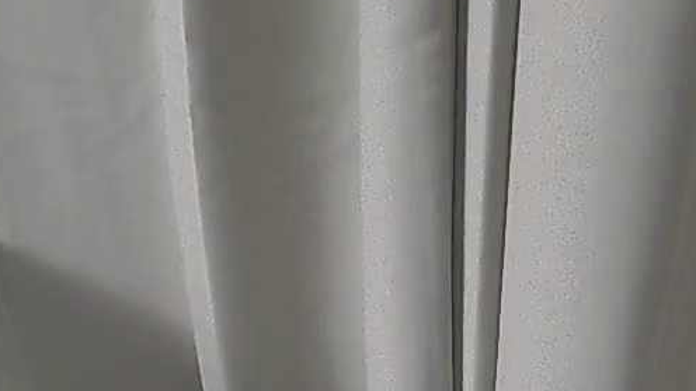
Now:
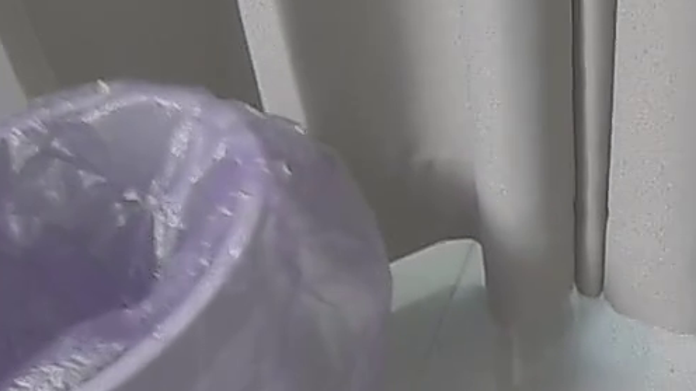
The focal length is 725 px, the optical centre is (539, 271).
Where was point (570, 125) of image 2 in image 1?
out of view
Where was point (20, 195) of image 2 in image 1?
out of view
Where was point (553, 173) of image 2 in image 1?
out of view
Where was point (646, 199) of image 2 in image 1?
out of view
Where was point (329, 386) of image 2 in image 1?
out of view
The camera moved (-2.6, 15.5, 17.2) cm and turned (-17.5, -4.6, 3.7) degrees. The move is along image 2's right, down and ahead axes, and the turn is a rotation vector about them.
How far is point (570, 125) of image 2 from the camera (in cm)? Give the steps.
Match in image 1: out of view, so can't triangulate
Estimated depth ≈ 41.5 cm
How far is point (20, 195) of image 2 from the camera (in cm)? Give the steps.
Match in image 1: out of view, so can't triangulate
Estimated depth ≈ 34.8 cm
